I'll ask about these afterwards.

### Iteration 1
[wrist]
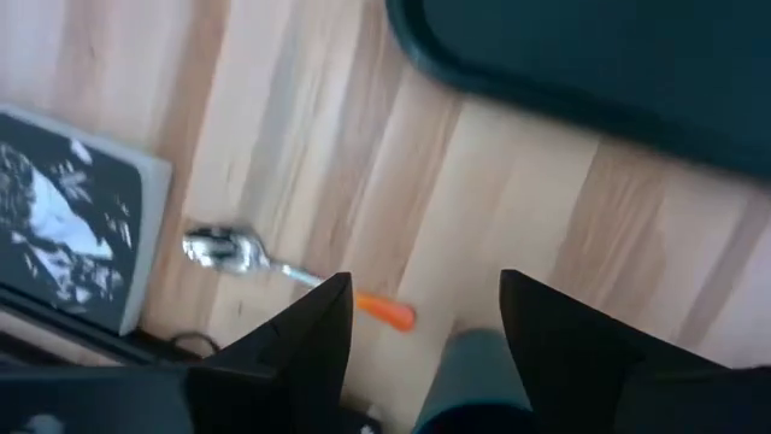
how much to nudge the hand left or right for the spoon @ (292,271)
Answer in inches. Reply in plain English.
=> Something like 3.3 inches to the left.
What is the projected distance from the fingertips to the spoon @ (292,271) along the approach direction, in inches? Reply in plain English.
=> Roughly 6.5 inches ahead of the tips.
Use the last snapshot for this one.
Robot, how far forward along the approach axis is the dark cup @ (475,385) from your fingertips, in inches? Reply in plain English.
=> Roughly 1.8 inches.
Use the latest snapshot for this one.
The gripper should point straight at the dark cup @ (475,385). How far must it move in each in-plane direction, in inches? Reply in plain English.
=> Move the gripper 1.1 inches to the right and 3.0 inches down.

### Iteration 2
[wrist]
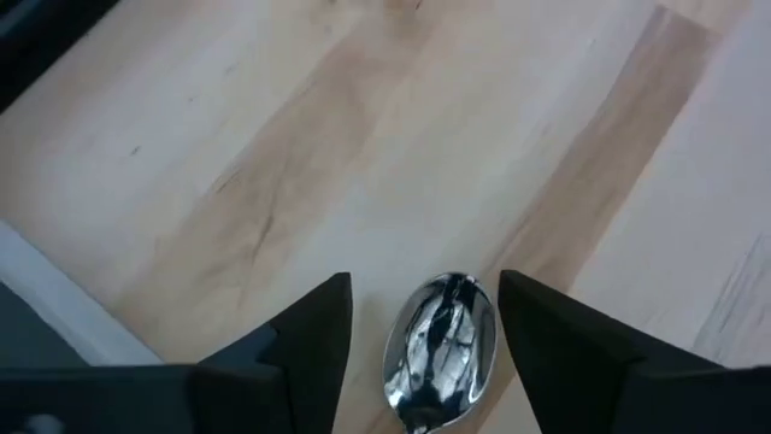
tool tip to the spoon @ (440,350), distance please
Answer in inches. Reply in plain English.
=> It measures 0.9 inches.
